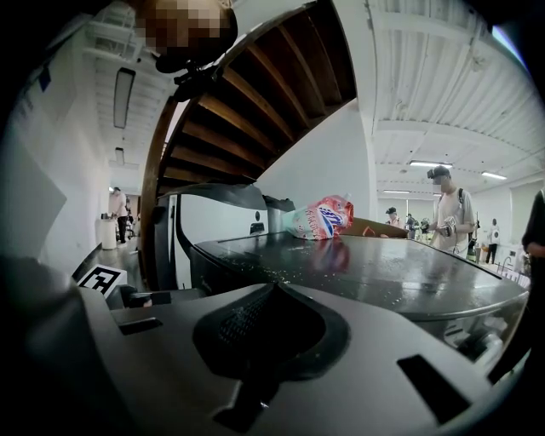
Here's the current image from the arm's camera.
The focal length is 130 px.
[request] Of the two, the surface at [156, 213] and the surface at [203, 137], which is closest to the camera?
[reply] surface at [156, 213]
[request] What's the range from the camera to the surface at [268, 191] in inches? Roughly is fine. Just the number.
[reply] 75
[request] Checking: how far is the surface at [318, 180] from my camera right now in inches? Roughly is fine. Just the number.
[reply] 62
